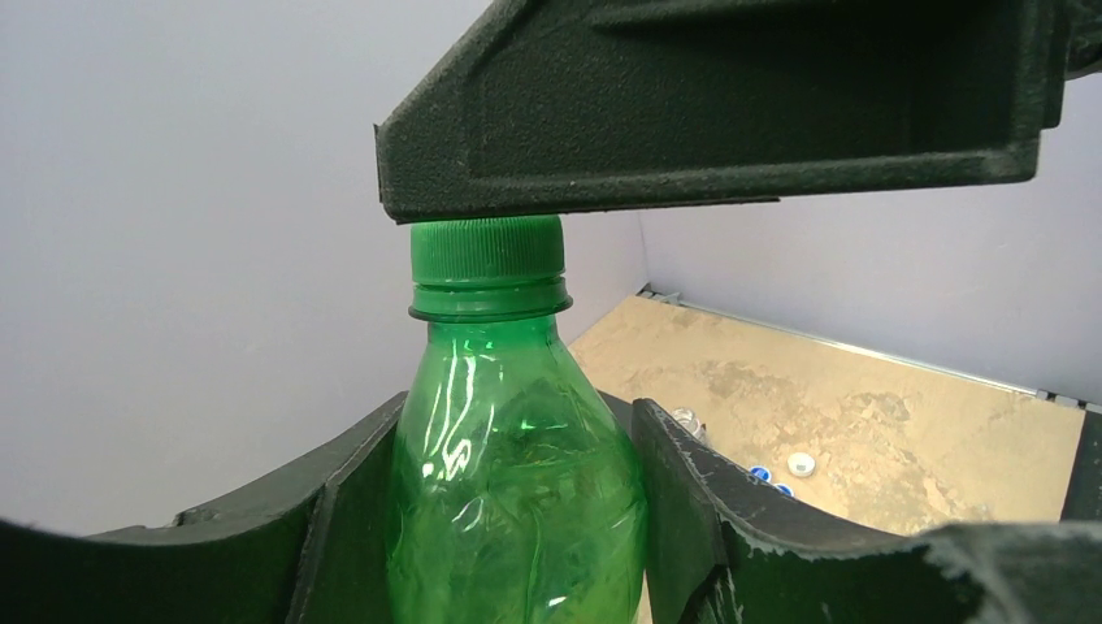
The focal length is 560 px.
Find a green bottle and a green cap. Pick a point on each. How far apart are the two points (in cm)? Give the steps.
Green bottle: pixel (517, 503), depth ≈ 9.7 cm
Green cap: pixel (487, 260), depth ≈ 10.0 cm
Offset across the image ≈ 4.3 cm
Depth offset = 10.0 - 9.7 = 0.3 cm
Straight-line distance = √(offset across the image² + depth offset²) = √(4.3² + 0.3²) = 4.3 cm
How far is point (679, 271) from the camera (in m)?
1.09
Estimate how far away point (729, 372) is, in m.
0.88
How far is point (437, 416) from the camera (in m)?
0.10
